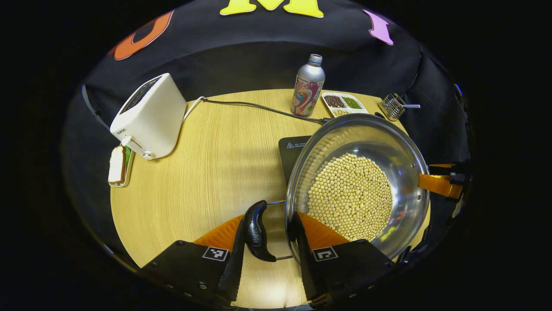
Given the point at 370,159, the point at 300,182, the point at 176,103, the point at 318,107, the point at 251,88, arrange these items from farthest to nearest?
the point at 251,88 > the point at 318,107 > the point at 176,103 > the point at 370,159 > the point at 300,182

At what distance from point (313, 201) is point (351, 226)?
7.9 cm

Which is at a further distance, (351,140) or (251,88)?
(251,88)

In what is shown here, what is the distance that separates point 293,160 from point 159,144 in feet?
0.919

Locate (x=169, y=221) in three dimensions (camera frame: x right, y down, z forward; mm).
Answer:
(-221, 152, 198)

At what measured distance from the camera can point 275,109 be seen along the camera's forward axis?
1.128 ft

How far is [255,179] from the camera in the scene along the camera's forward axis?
10.16 inches

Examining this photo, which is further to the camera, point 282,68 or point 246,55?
point 282,68

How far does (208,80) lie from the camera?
355 mm

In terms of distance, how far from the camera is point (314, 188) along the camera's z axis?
192 millimetres

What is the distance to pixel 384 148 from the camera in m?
0.183

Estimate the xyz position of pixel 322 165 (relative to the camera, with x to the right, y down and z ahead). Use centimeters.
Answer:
(7.2, 1.2, 19.8)

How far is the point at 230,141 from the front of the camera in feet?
0.977

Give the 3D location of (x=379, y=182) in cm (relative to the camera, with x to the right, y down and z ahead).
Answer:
(18.8, 5.1, 19.1)

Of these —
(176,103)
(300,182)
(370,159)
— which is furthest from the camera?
(176,103)

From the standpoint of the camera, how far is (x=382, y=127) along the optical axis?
15.5 centimetres

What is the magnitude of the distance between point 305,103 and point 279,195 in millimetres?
229

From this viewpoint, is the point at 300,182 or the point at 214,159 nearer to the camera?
the point at 300,182

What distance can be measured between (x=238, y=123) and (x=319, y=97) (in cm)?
27.0

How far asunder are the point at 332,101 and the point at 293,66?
20.4 centimetres

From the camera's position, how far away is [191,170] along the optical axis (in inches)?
10.18

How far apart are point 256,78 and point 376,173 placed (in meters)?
0.468

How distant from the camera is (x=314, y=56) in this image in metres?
0.187
